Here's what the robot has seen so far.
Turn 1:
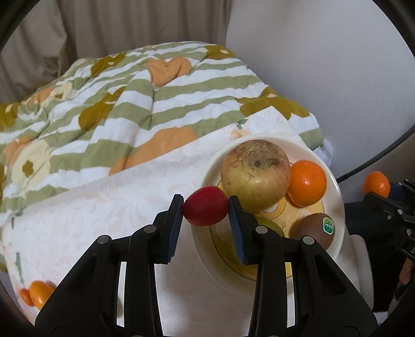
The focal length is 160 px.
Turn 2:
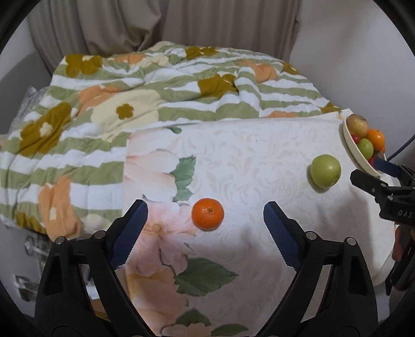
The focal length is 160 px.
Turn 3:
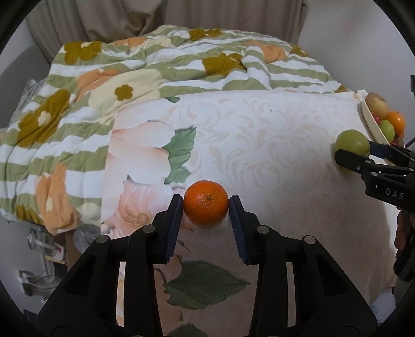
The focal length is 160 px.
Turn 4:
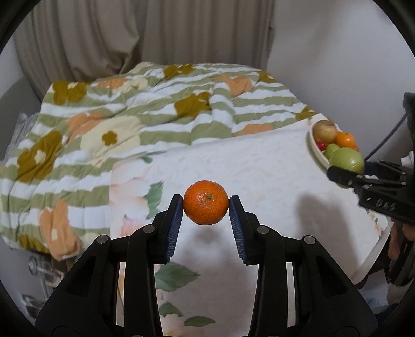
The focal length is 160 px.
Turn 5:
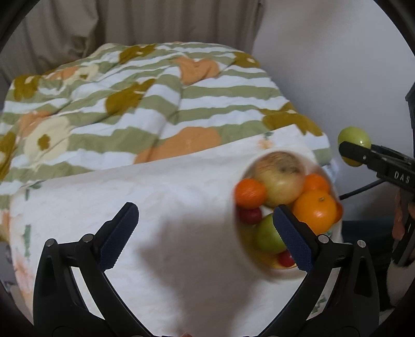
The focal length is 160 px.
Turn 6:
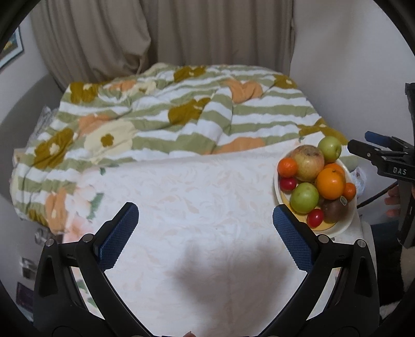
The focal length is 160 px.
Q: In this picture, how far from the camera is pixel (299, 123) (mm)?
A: 645
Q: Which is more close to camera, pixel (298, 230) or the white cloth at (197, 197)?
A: pixel (298, 230)
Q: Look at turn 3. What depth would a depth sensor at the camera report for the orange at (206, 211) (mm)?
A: 109
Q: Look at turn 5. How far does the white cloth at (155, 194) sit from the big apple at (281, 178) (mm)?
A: 159
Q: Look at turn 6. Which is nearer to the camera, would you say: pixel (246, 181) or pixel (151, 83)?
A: pixel (246, 181)
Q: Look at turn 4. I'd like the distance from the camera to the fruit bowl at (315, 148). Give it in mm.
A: 317
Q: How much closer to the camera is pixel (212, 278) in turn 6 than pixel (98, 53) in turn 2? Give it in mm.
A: 581
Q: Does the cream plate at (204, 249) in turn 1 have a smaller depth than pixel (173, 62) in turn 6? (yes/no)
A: yes
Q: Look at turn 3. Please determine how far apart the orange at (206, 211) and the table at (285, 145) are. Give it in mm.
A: 125
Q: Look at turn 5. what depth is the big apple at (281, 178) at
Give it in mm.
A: 166
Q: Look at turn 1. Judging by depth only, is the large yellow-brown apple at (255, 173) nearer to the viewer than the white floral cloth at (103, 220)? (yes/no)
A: yes
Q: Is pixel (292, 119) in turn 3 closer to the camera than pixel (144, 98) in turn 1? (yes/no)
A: yes
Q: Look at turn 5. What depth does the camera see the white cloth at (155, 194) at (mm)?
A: 203
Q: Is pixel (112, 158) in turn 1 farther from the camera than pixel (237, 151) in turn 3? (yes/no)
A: yes
